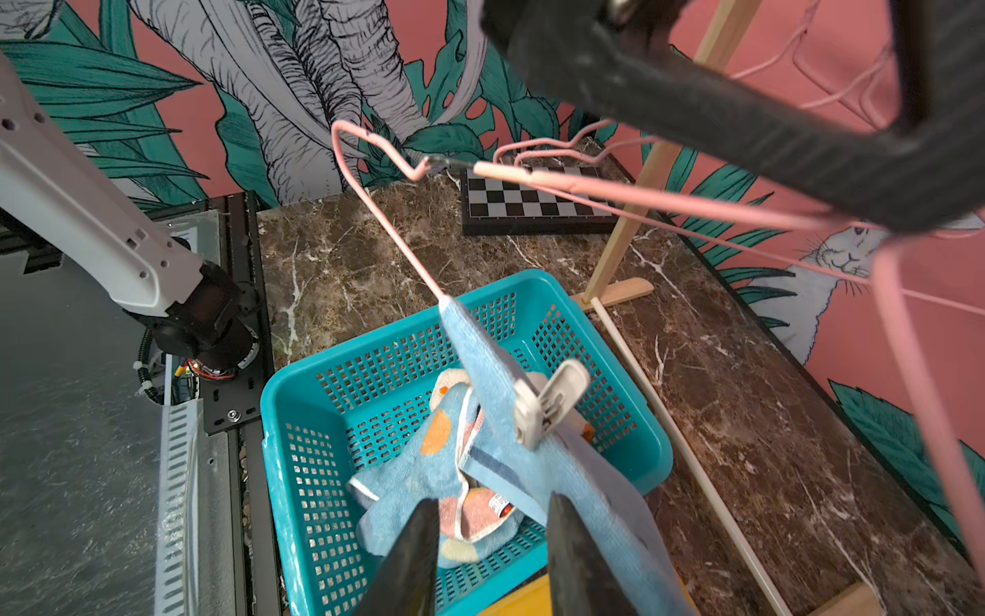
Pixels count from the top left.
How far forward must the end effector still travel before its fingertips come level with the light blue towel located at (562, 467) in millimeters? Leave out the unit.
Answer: 53
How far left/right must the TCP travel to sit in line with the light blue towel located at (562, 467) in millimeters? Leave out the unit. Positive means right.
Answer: 34
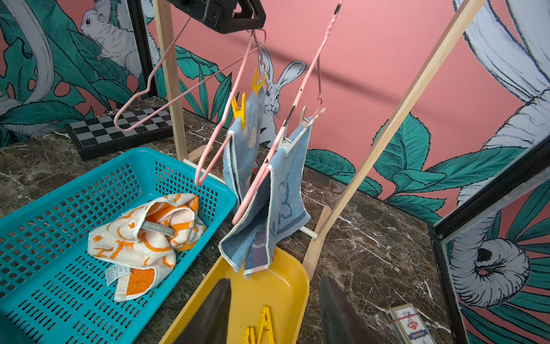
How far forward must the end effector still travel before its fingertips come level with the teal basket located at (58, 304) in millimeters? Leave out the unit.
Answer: 120
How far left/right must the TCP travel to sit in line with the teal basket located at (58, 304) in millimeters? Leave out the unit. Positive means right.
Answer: -335
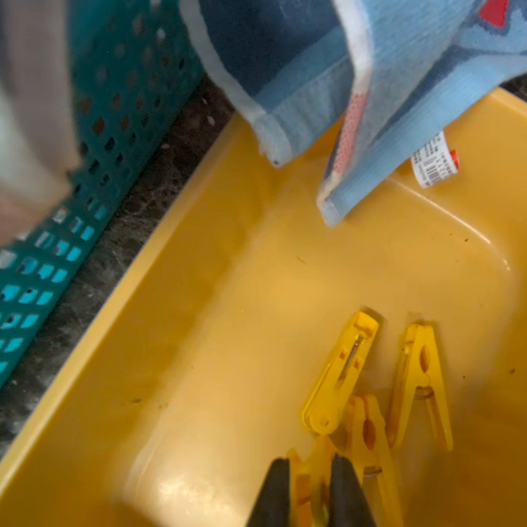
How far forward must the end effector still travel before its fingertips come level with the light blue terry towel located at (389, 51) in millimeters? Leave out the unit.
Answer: 39
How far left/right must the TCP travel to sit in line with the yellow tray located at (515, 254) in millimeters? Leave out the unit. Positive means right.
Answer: 107
